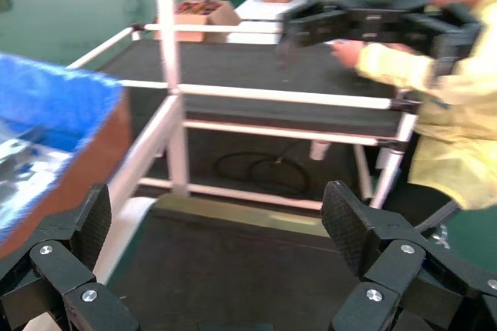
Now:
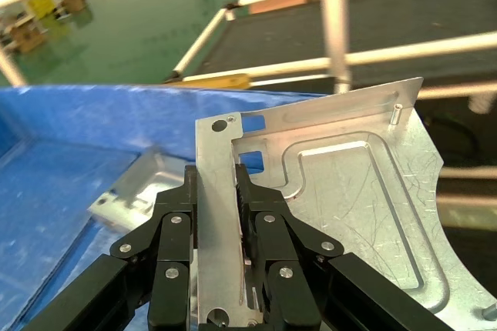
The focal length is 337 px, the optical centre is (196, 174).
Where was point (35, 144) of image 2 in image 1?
out of view
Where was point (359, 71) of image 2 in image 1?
[220, 102]
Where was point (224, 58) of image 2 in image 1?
[117, 70]
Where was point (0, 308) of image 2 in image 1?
out of view
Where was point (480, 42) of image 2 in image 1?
[305, 99]
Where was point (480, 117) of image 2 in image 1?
[314, 162]
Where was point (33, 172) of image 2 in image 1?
out of view
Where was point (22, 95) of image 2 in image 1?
out of view
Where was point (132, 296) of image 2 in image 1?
on the gripper
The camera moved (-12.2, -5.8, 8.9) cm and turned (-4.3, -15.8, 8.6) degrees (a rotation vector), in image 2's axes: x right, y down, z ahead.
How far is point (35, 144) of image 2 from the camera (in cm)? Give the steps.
Match in image 1: out of view, so can't triangulate
Depth by eye ~ 50.8 cm
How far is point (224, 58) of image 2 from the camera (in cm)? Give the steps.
Match in image 1: (117, 70)
Lens distortion: small
Without the rotation = (117, 70) rotated by (4.3, 15.8, -8.6) degrees = (194, 51)
Parallax in x = 194 - 224 = -30 px
Pixels from centre = 194 - 196 = -2 px
Depth = (focal length * move right - pixels from centre * move ahead) / parallax = (337 * (-12.2) - (-2) * 8.9) / (-30) = (-4111.4 - (-17.8)) / (-30) = -4093.6 / (-30) = 136.5 cm
